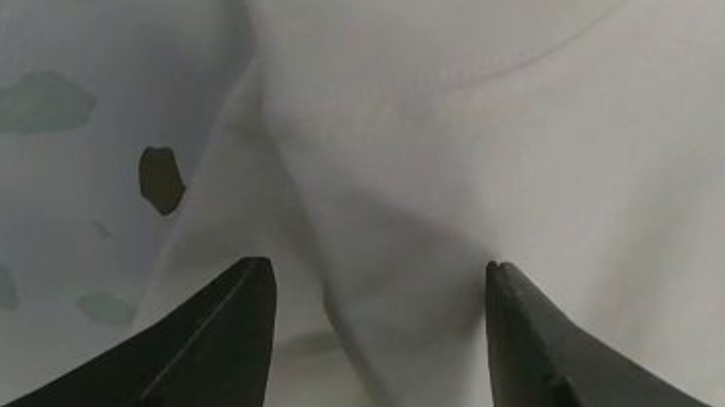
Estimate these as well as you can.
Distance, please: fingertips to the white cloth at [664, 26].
Approximately 0.076 metres.

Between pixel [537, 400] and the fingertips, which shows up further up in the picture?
The fingertips.

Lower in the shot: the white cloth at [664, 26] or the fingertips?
The fingertips.

